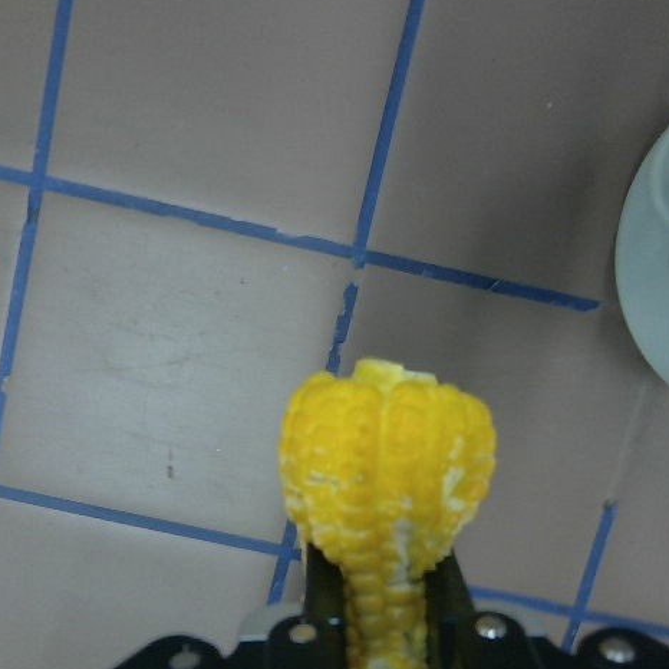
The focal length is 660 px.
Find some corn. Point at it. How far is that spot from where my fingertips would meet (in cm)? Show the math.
Where the fingertips would meet: at (375, 575), depth: about 16.0 cm
Corn: at (385, 450), depth: about 14.0 cm
Ahead = object depth - fingertip depth = 14.0 - 16.0 = -2.0 cm
Right of the fingertips: about 0.1 cm
Down from the fingertips: about -3.4 cm
Total distance = sqrt(ahead^2 + right^2 + down^2) = sqrt((-2.0)^2 + 0.1^2 + (-3.4)^2) = 3.9 cm
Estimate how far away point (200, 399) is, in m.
0.504
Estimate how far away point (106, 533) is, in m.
0.520
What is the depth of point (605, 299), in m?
0.494
